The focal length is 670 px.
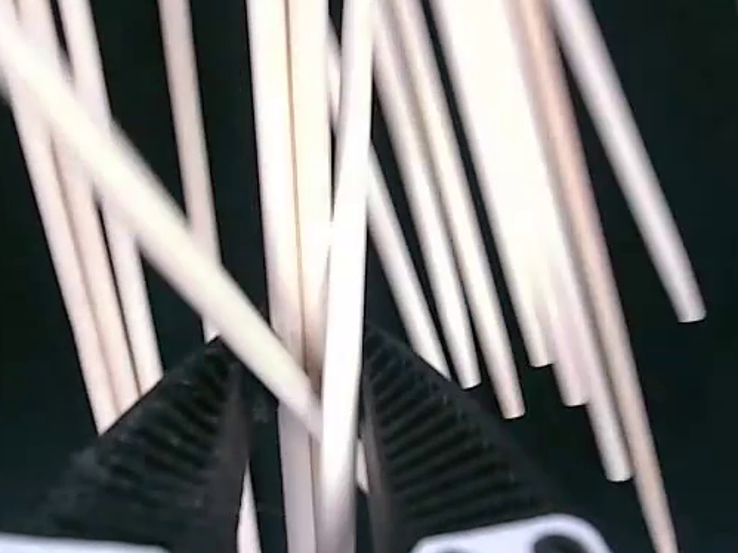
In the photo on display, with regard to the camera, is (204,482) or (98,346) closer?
(204,482)

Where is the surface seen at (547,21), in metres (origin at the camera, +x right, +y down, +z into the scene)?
(0.044, -0.063, 0.166)

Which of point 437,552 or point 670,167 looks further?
point 670,167

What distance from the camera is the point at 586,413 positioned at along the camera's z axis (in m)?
0.195

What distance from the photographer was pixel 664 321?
0.193 metres

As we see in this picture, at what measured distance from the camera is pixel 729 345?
0.654 feet

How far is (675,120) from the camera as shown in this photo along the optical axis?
17.9cm

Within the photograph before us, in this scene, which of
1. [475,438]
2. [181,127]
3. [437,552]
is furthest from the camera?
[181,127]

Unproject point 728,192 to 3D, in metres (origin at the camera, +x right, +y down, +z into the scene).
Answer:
(0.099, -0.023, 0.187)

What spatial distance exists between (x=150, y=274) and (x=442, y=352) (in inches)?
3.10

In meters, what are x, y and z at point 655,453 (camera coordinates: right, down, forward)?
(0.084, 0.052, 0.204)

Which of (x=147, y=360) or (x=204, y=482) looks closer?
(x=204, y=482)

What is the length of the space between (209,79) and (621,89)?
0.104 m

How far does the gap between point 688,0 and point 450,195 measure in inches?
3.09

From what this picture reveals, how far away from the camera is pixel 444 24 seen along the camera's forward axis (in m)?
0.161

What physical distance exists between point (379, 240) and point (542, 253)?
44 millimetres

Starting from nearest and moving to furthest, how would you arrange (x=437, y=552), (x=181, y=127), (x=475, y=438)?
1. (x=437, y=552)
2. (x=475, y=438)
3. (x=181, y=127)

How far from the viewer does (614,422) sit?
0.197m

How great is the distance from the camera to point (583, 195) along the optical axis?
0.587ft

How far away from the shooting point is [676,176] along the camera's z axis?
0.600 feet

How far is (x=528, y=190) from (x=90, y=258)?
111mm

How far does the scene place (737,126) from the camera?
183mm
